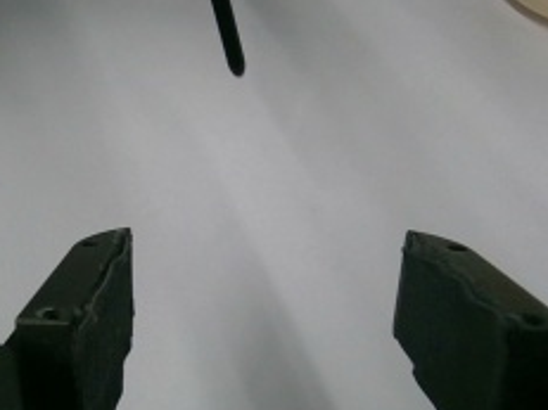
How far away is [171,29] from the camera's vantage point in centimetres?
26.0

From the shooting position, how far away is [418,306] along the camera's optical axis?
0.312 feet

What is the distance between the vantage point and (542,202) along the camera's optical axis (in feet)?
0.608

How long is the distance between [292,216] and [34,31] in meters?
0.187

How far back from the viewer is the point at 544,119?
0.206 m

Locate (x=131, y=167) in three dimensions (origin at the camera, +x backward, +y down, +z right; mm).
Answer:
(-211, -16, -59)

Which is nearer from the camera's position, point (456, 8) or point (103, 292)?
point (103, 292)

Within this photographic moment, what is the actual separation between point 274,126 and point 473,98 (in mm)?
79

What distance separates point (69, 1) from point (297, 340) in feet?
0.768

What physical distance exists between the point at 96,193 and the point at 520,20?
0.196m

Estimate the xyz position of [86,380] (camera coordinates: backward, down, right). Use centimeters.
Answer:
(-6.8, 2.4, -2.6)

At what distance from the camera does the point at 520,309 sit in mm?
75

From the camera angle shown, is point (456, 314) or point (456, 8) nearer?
point (456, 314)

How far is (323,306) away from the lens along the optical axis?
6.65 inches

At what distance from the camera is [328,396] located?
0.153 metres

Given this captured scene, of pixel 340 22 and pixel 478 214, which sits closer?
pixel 478 214

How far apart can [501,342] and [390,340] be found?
92 millimetres

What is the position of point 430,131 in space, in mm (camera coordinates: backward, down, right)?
(-208, -28, 59)

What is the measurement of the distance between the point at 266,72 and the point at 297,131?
0.129 ft

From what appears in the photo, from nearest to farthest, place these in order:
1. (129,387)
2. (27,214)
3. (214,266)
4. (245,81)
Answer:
(129,387) → (214,266) → (27,214) → (245,81)

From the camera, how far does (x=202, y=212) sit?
0.639 feet

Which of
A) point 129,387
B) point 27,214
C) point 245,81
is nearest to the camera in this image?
point 129,387

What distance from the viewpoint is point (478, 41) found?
234 millimetres
